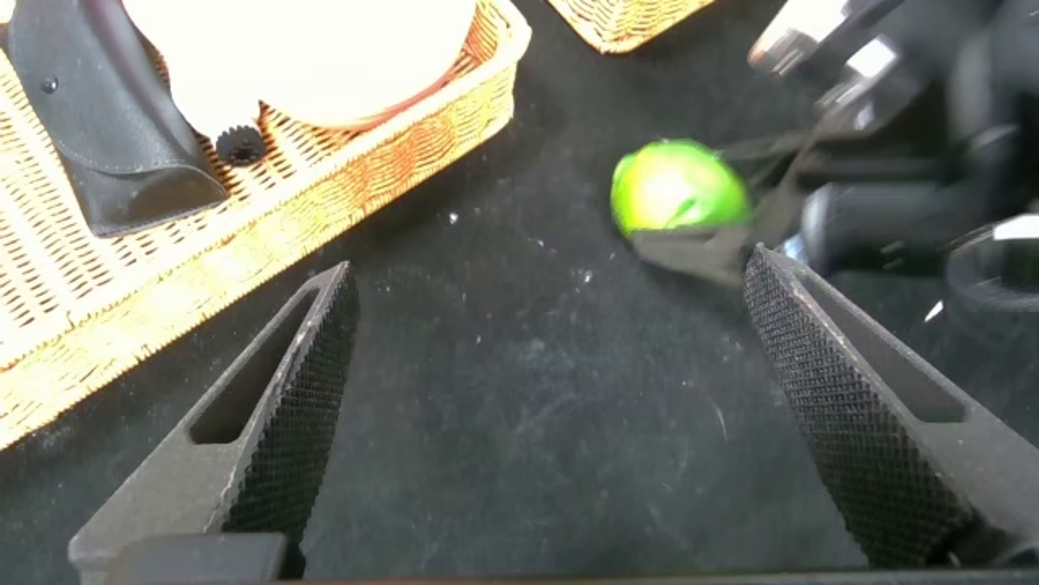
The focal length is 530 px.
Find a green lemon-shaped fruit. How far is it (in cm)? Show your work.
Position in the image: (679, 189)
Edge pixels: (610, 193), (736, 176)
Span in the image = √((736 − 610)² + (193 − 176)²) = 127 px
True span ≈ 6.9 cm
Depth = focal length × true span / span in the image = 530 × 6.9 / 127 = 28.8 cm
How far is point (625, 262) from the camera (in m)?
0.332
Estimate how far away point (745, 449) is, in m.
0.302
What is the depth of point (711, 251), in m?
0.259
